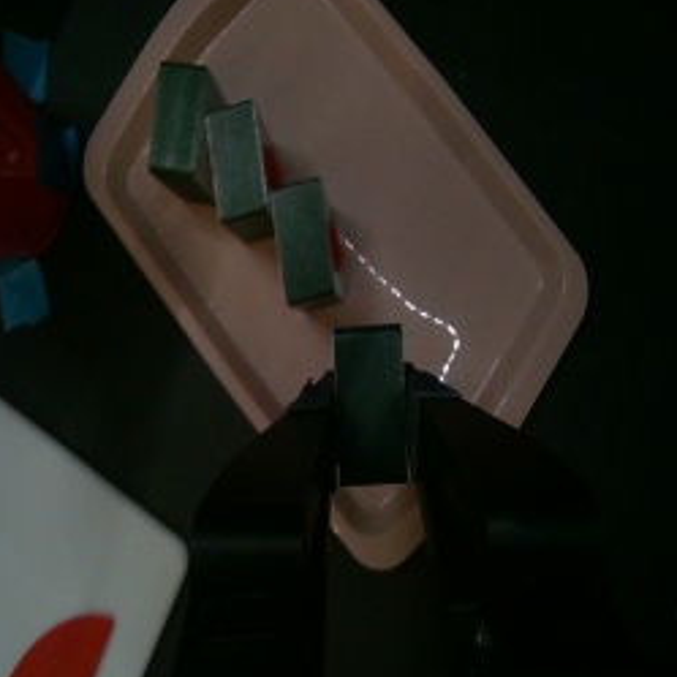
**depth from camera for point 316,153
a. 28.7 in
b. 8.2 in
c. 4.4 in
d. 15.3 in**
b

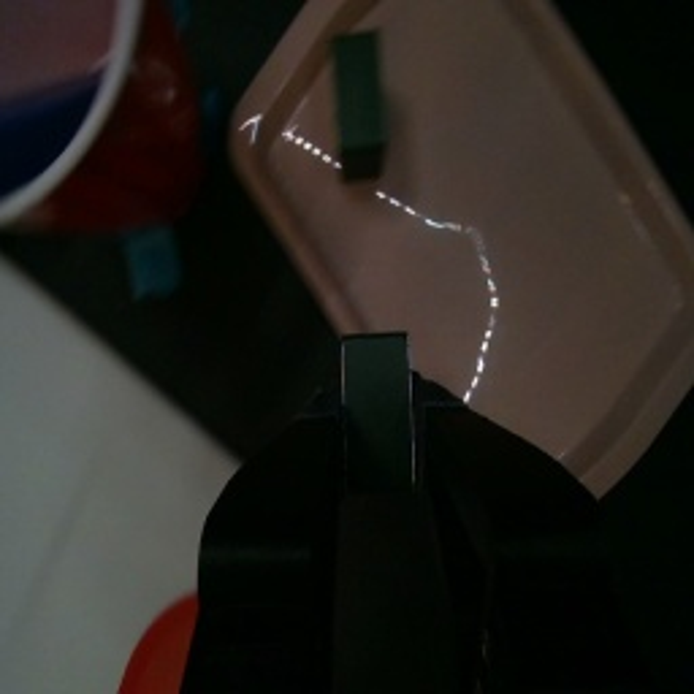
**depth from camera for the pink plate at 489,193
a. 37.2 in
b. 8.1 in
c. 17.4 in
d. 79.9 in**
b

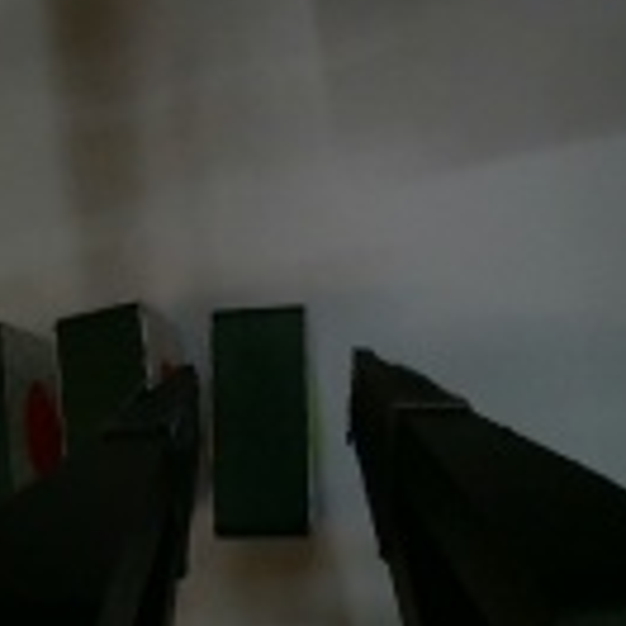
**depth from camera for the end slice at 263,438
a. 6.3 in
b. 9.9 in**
a

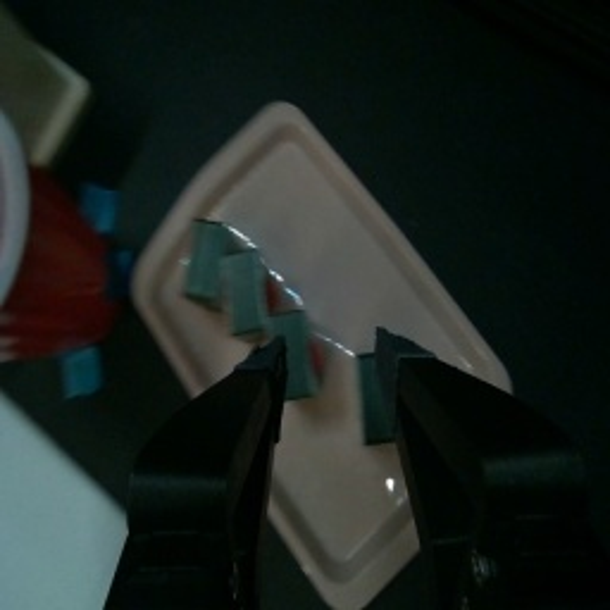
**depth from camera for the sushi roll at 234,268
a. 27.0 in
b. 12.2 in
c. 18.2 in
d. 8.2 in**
d

